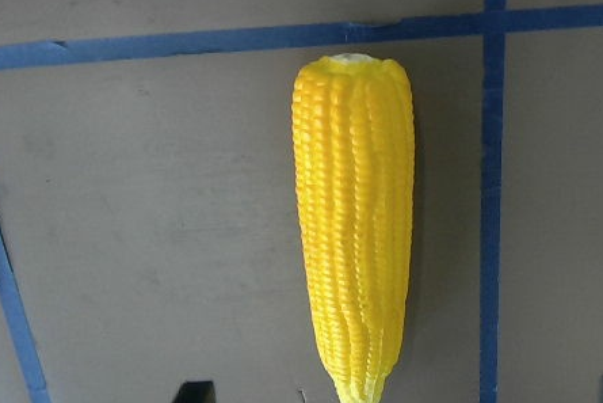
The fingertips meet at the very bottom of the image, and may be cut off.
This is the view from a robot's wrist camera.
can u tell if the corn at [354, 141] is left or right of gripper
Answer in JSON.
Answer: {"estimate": "left"}
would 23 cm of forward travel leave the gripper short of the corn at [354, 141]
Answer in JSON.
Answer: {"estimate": false}
